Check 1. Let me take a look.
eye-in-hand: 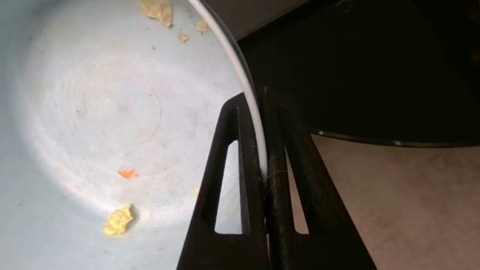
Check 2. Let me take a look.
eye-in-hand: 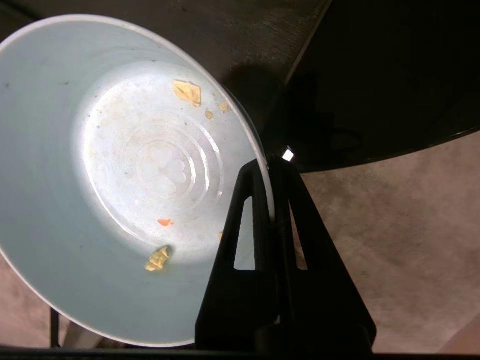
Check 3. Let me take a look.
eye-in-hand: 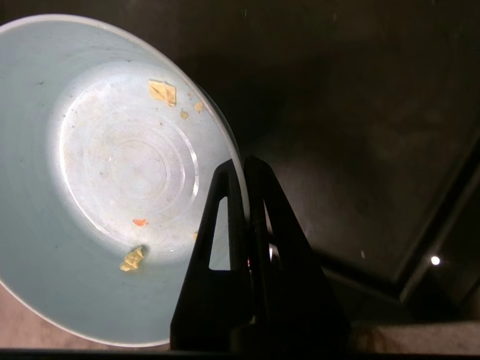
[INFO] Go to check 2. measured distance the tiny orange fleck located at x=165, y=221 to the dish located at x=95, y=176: 47 millimeters.
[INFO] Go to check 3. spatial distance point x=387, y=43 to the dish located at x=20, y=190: 224 millimeters.
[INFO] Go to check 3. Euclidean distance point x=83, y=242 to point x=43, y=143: 59 millimeters.
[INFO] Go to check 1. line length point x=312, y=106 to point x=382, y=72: 83 millimeters.
